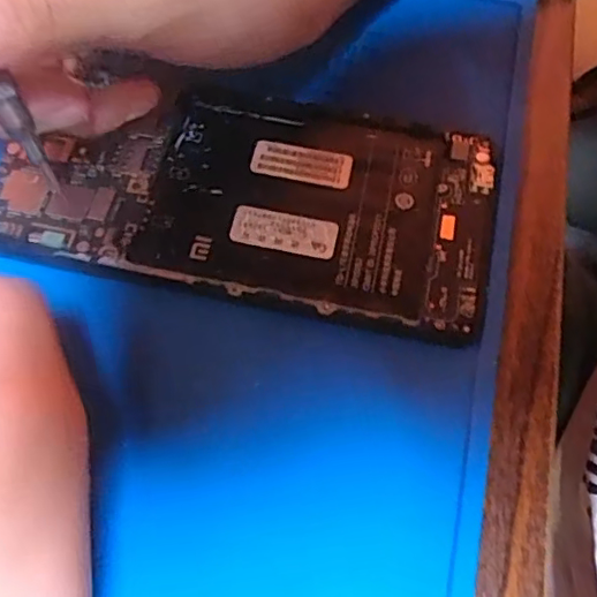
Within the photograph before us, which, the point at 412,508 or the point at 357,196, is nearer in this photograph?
the point at 412,508

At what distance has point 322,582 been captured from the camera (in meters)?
0.16

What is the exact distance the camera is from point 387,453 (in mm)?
171

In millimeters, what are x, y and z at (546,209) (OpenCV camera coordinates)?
(77, -28, 207)

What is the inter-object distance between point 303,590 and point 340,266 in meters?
0.09

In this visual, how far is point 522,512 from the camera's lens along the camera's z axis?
0.17 metres

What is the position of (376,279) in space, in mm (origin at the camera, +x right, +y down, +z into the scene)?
(22, -5, 187)

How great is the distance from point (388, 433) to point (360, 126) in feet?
0.32

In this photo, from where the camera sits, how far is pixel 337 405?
0.18m

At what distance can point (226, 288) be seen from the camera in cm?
18.3

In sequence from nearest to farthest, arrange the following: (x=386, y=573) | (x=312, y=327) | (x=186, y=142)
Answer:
1. (x=386, y=573)
2. (x=312, y=327)
3. (x=186, y=142)

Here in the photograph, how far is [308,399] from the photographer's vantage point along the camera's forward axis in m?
0.18

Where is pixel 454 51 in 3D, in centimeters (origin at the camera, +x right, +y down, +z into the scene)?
(5.5, -8.7, 23.5)

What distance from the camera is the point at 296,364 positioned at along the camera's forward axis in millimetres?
179

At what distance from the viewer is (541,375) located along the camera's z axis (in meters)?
0.18

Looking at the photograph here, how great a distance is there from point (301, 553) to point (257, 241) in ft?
0.28

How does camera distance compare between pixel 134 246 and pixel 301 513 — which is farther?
pixel 134 246

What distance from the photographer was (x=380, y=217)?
197mm

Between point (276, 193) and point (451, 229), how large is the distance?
53 mm

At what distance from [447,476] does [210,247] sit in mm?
89

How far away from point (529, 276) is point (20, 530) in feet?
0.49

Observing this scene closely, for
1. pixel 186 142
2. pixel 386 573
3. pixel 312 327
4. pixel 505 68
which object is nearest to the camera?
pixel 386 573

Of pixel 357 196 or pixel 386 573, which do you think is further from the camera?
pixel 357 196
